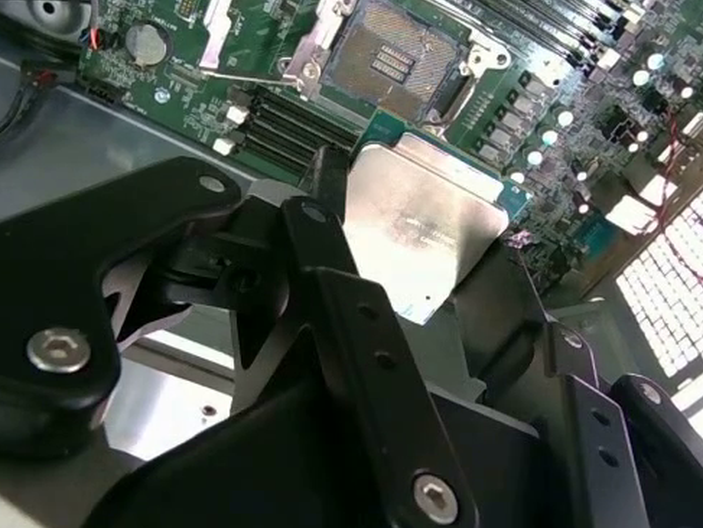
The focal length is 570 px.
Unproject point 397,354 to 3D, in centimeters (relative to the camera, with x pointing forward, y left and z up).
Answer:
(8.0, -0.7, -1.3)

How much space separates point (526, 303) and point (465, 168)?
36 millimetres

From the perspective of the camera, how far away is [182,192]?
0.098m

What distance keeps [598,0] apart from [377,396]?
0.264 metres

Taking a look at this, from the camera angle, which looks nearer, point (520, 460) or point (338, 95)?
point (520, 460)

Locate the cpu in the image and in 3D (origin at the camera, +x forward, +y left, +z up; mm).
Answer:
(428, 237), at (148, -20, 7)

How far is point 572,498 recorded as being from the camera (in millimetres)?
74

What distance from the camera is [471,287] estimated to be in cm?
15.3

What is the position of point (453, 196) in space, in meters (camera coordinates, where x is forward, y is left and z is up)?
(0.141, -0.025, 0.017)

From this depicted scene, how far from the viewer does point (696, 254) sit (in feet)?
0.887

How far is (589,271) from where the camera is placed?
334 mm

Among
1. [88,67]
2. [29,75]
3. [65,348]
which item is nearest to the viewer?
[65,348]

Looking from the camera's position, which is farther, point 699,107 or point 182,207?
point 699,107

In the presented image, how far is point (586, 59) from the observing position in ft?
0.910

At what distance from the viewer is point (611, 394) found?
11.2 centimetres

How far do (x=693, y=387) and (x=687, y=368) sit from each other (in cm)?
2.2

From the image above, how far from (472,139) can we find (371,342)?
251mm

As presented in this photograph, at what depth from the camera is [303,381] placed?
79 mm
